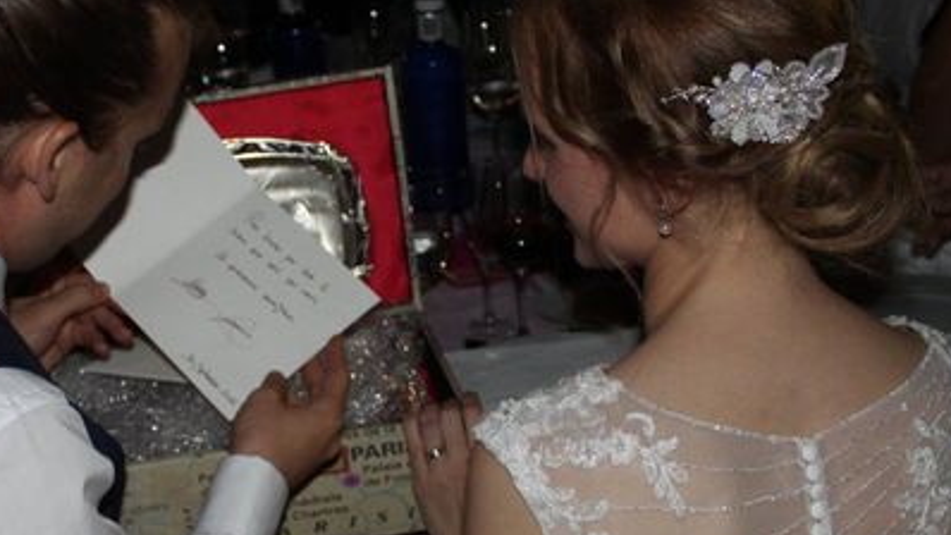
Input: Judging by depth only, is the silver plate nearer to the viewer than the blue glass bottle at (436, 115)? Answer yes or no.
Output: Yes.
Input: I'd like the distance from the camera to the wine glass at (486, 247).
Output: 2.15 meters.
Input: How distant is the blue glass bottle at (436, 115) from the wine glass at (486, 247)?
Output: 0.27 meters.
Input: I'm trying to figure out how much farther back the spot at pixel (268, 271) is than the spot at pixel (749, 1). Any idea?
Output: 0.45 meters.
